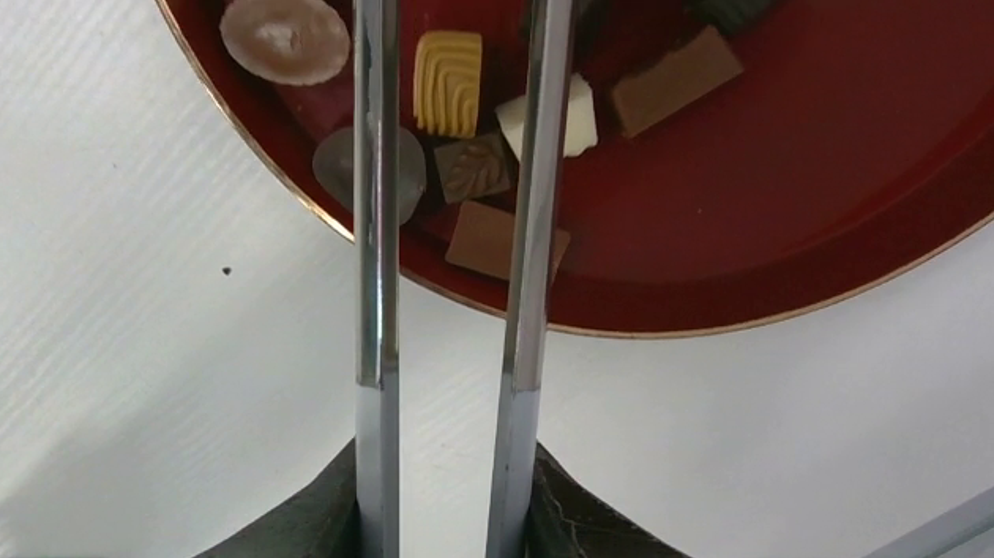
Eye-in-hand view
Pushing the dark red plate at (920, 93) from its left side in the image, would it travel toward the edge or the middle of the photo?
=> the edge
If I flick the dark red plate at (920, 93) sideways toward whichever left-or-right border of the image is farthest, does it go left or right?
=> left
